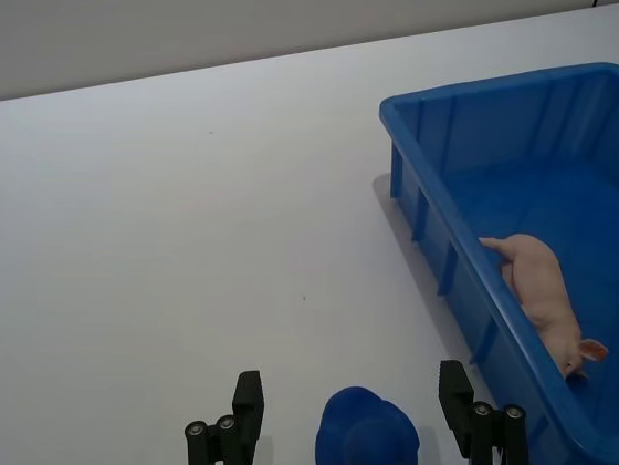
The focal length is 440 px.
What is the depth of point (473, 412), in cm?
15.4
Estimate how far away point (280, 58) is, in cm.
49.5
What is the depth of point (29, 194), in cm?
34.1
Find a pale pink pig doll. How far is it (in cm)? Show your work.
Position in the image: (532, 274)
Endpoints: (510, 236), (584, 358)
Size in pixels = √((584 − 510)² + (358 − 236)²) = 143 px
Physical size ≈ 7.5 cm
Depth = focal length × physical size ÷ size in pixels = 440 × 7.5 ÷ 143 = 23.1 cm
